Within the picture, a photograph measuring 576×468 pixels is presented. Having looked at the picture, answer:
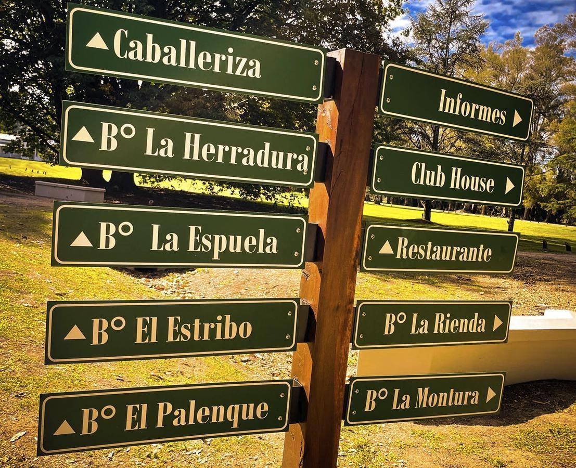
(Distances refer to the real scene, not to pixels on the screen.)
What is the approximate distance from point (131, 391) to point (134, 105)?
1422 centimetres

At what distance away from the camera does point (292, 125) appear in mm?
17703

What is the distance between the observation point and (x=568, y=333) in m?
5.98

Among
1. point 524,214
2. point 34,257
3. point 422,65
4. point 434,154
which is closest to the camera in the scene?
point 434,154

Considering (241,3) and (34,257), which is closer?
(34,257)

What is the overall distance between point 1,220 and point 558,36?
33.0 m

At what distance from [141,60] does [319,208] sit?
1065 mm

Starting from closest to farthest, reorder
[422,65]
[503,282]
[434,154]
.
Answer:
[434,154] → [503,282] → [422,65]

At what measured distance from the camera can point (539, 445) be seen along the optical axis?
4.62 m

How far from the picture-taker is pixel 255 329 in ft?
7.99

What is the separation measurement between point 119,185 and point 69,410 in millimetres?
19475

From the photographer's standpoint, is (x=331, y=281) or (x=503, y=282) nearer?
(x=331, y=281)

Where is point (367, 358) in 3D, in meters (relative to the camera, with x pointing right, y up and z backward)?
(0.83, -1.31, -5.18)

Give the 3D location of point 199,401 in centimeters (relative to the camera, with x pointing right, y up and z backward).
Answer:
(-42, -80, -236)

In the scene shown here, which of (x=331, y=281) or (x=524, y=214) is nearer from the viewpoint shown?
(x=331, y=281)

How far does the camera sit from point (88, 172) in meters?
19.6

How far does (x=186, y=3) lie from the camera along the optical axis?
16859mm

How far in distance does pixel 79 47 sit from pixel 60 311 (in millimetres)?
1121

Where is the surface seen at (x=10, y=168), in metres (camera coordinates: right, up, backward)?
(-16.41, 3.89, -29.16)

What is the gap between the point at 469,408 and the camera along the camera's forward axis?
2.90 meters

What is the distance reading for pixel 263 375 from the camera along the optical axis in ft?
20.3

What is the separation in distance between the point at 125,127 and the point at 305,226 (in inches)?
37.5

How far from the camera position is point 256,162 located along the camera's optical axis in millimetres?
2355
